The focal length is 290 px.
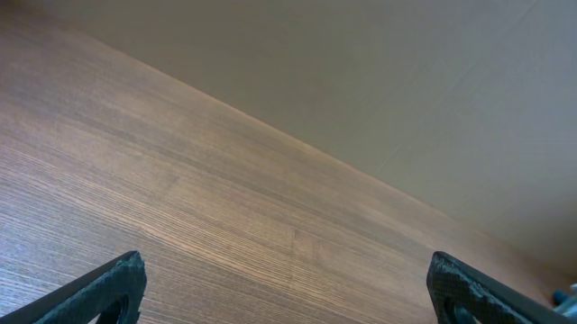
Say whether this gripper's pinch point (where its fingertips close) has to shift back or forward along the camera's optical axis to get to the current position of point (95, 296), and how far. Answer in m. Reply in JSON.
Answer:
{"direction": "back", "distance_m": 0.024}

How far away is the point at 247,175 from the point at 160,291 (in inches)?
8.65

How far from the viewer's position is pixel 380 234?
484 millimetres

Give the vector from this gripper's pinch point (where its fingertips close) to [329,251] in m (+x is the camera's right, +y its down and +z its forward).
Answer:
(0.055, 0.084, 0.292)

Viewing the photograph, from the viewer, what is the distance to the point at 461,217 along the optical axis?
2.283 feet

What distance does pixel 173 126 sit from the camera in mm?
445

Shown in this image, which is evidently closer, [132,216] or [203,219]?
[132,216]

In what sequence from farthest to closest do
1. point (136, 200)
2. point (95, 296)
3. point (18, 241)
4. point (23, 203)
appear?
point (136, 200)
point (23, 203)
point (18, 241)
point (95, 296)

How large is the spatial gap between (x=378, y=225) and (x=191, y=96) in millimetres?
414

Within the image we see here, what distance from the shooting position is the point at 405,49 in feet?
1.701

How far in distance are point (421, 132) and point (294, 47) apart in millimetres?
308

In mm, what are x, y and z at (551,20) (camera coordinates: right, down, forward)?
(431, -234, 477)

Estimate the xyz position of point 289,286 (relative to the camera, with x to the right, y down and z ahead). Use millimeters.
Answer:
(1, 132, 310)

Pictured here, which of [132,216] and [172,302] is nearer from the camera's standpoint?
[172,302]

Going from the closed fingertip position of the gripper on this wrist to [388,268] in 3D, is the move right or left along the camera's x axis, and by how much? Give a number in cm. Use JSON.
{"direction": "right", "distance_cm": 14.3}

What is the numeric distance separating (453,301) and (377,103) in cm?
53.1

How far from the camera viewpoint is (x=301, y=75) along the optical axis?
55.8 centimetres

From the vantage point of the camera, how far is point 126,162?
34.0cm

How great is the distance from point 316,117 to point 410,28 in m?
0.229

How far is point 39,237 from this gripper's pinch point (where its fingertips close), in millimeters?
241

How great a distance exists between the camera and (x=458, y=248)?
58.3 cm

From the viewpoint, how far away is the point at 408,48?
1.697 ft

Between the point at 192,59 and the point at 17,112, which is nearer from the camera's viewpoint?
the point at 17,112

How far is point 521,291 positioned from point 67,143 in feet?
2.615

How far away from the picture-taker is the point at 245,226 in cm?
35.0

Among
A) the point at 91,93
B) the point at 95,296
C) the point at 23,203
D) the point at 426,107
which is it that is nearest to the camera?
the point at 95,296

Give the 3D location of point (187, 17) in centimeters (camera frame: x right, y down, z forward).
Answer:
(-18.1, -26.1, 52.2)
